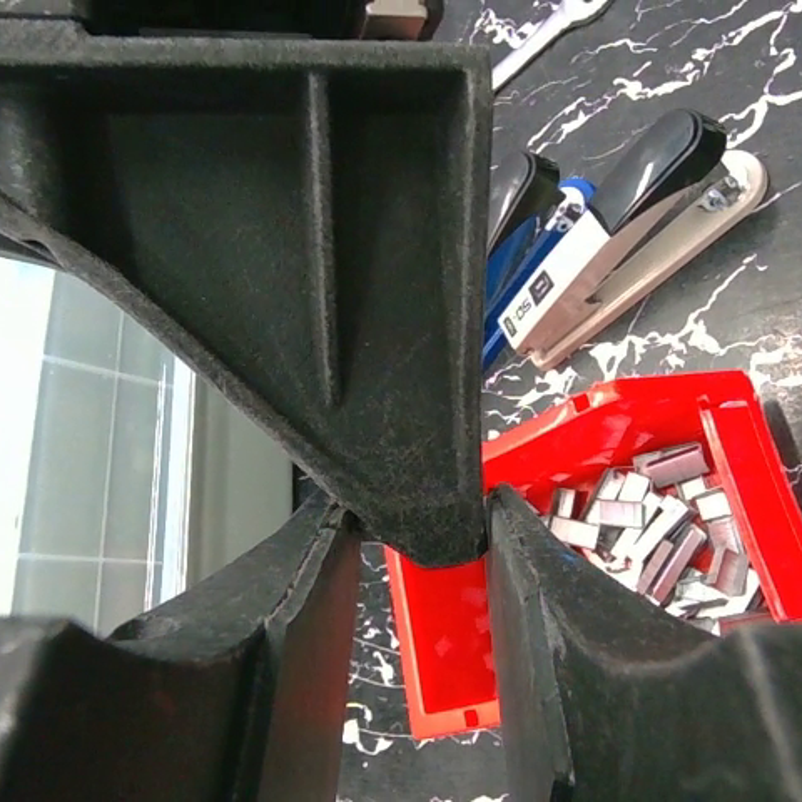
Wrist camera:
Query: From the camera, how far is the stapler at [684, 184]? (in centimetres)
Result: 33.2cm
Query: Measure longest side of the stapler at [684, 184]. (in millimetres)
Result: 142mm
